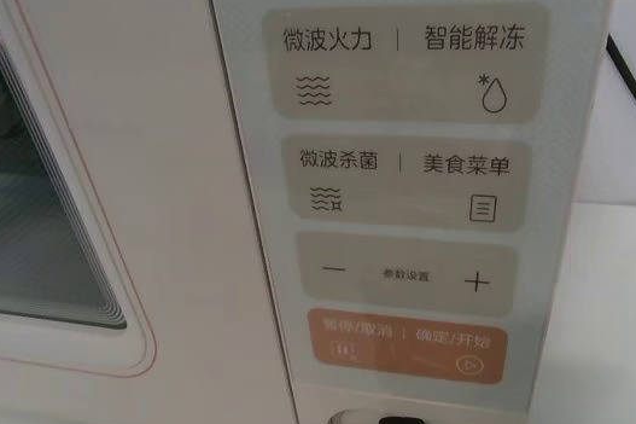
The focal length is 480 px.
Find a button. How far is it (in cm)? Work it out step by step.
Pixel: (438, 276)
Edge pixels: (300, 266), (514, 282)
Span in the image = sqrt((514 - 300)^2 + (282 - 266)^2) = 215 px
Physical span ≈ 5.8 cm
Distance from the camera = focal length * physical span / span in the image = 480 * 5.8 / 215 = 12.9 cm
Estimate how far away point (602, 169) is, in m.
0.390
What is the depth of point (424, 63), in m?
0.096
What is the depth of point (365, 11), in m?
0.093
